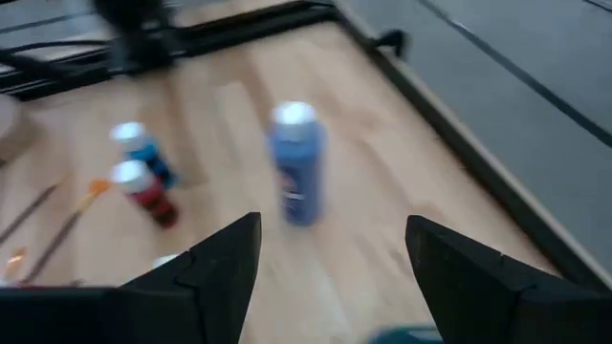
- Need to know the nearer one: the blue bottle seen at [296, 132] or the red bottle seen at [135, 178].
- The blue bottle
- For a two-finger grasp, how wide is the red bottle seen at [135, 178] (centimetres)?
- 3.0cm
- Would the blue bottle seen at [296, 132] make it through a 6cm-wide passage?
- Yes
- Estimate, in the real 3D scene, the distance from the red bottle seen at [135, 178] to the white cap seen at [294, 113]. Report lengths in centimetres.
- 17.3cm
